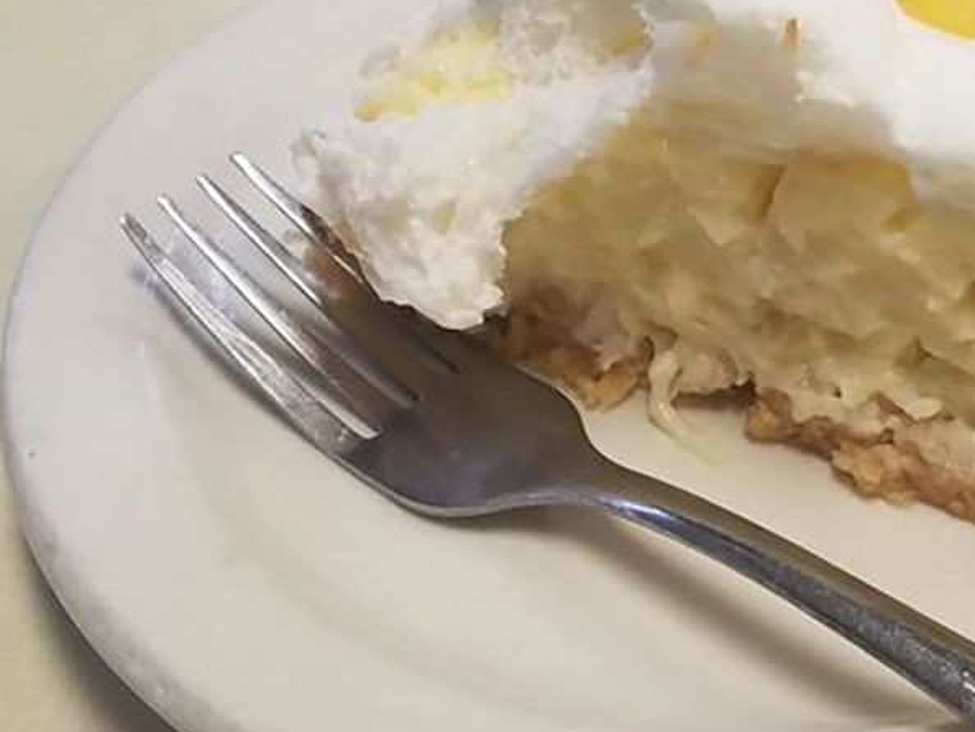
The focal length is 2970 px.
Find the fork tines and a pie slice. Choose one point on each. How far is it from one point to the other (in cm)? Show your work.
Fork tines: pixel (296, 342), depth ≈ 34.1 cm
Pie slice: pixel (864, 118), depth ≈ 31.8 cm
Difference in the image plane ≈ 6.9 cm
Depth difference = 34.1 - 31.8 = 2.3 cm
Total distance = sqrt(difference in the image plane^2 + depth difference^2) = sqrt(6.9^2 + 2.3^2) = 7.3 cm
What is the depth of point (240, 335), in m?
0.340
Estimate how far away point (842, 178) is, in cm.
32.9
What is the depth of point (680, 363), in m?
0.350
